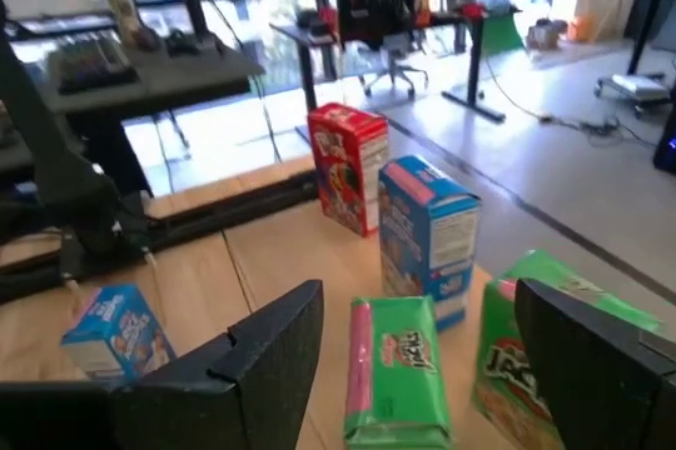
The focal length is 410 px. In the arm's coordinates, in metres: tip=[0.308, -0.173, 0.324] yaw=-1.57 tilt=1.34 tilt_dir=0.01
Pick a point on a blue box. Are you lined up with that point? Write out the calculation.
Blue box: at (430, 210)
Going straight down, the gripper lands at: (422, 425)
Gap right in the picture ≈ 0.014 m
Gap up in the picture ≈ 0.136 m
Picture right, in the arm's axes = (cos(yaw), sin(yaw)) = (cos(-1.57), sin(-1.57)) = (0.001, -1.000)
Picture up, in the arm's axes = (-sin(yaw), cos(yaw)) = (1.000, 0.001)
Move = gap right × picture right + gap up × picture up = 0.014 × (0.001, -1.000) + 0.136 × (1.000, 0.001) = (0.136, -0.014) m
Target = tip + move = (0.308, -0.173) + (0.136, -0.014) = (0.444, -0.187) m
Distance to move = √(0.136² + (-0.014)²) = 0.137 m
Lined up (within 0.02 m)? 0.137 ≥ 0.02, so no
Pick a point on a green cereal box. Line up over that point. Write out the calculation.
Green cereal box: at (396, 406)
Going straight down, the gripper lands at: (422, 425)
Gap right in the picture ≈ -0.009 m
Gap up in the picture ≈ 0.006 m
Picture right, in the arm's axes = (cos(yaw), sin(yaw)) = (cos(-1.57), sin(-1.57)) = (0.001, -1.000)
Picture up, in the arm's axes = (-sin(yaw), cos(yaw)) = (1.000, 0.001)
Move = gap right × picture right + gap up × picture up = -0.009 × (0.001, -1.000) + 0.006 × (1.000, 0.001) = (0.006, 0.009) m
Target = tip + move = (0.308, -0.173) + (0.006, 0.009) = (0.314, -0.164) m
Distance to move = √(0.006² + 0.009²) = 0.011 m
Lined up before the move (within 0.02 m)? 0.011 < 0.02, so yes
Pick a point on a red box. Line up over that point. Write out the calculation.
Red box: at (348, 131)
Going straight down, the gripper lands at: (422, 425)
Gap right in the picture ≈ -0.048 m
Gap up in the picture ≈ 0.273 m
Picture right, in the arm's axes = (cos(yaw), sin(yaw)) = (cos(-1.57), sin(-1.57)) = (0.001, -1.000)
Picture up, in the arm's axes = (-sin(yaw), cos(yaw)) = (1.000, 0.001)
Move = gap right × picture right + gap up × picture up = -0.048 × (0.001, -1.000) + 0.273 × (1.000, 0.001) = (0.273, 0.048) m
Target = tip + move = (0.308, -0.173) + (0.273, 0.048) = (0.581, -0.125) m
Distance to move = √(0.273² + 0.048²) = 0.277 m
Lined up before the move (within 0.02 m)? 0.277 ≥ 0.02, so no
